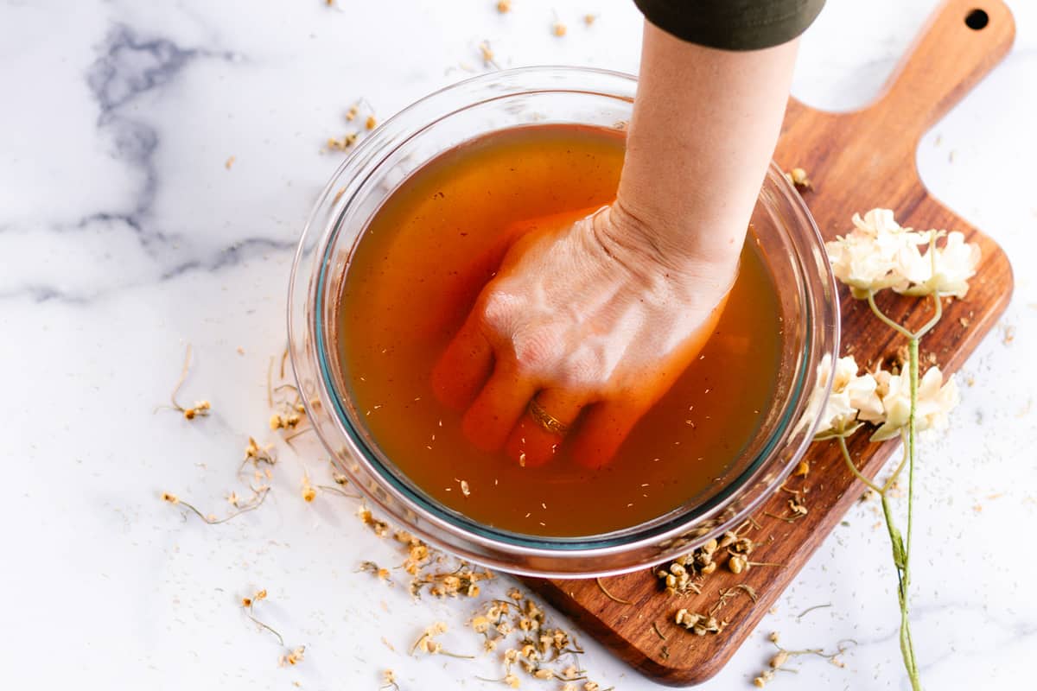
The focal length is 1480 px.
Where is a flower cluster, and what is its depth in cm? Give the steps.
Pixel: (901, 258)
Opposite edges: (824, 245), (974, 266)
Apparent size = √((974 - 824)² + (266 - 245)²) = 151 px
Actual size ≈ 6.9 cm
Distance = focal length × actual size / apparent size = 1480 × 6.9 / 151 = 67.6 cm
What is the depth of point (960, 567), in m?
0.737
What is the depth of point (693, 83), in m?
0.521
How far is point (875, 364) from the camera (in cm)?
70.5
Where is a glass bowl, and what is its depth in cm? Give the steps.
Pixel: (446, 134)
Opposite edges: (313, 212), (803, 453)
Apparent size = √((803 - 313)² + (453 - 212)²) = 546 px
Actual size ≈ 24.7 cm
Distance = focal length × actual size / apparent size = 1480 × 24.7 / 546 = 67.0 cm
